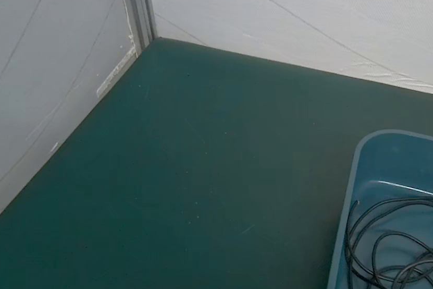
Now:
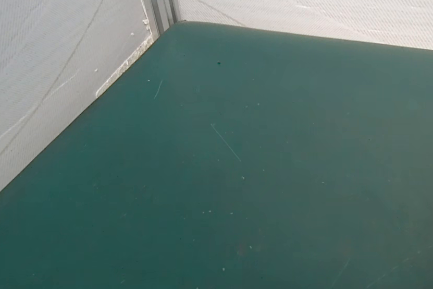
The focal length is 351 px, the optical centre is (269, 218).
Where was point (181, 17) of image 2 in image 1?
[157, 34]
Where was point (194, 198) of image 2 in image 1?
[175, 164]
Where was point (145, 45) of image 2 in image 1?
[131, 56]
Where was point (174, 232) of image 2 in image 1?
[165, 183]
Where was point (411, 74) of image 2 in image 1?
[315, 90]
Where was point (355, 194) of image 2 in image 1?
[271, 163]
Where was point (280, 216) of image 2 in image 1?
[227, 175]
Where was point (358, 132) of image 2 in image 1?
[277, 127]
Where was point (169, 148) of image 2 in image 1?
[157, 133]
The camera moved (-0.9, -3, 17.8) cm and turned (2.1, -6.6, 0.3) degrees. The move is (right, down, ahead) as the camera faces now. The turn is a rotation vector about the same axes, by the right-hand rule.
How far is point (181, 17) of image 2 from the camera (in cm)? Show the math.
Same point in image 1: (157, 34)
Lens distortion: small, but non-square pixels can throw off triangulation
Depth ~ 45.0 cm
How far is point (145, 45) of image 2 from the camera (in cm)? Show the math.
Same point in image 1: (131, 56)
Lens distortion: small, but non-square pixels can throw off triangulation
Depth ~ 42.3 cm
